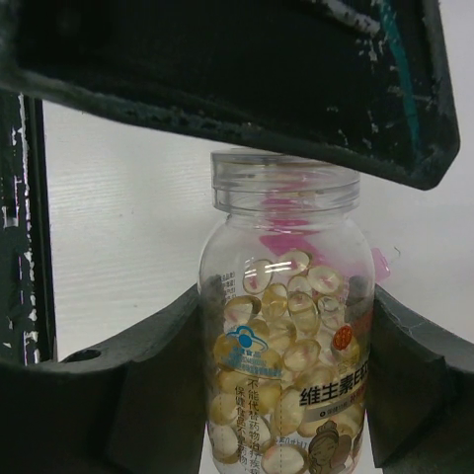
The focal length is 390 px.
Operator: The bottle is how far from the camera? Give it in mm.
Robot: Along the camera's viewing axis, the bottle is 86 mm out.
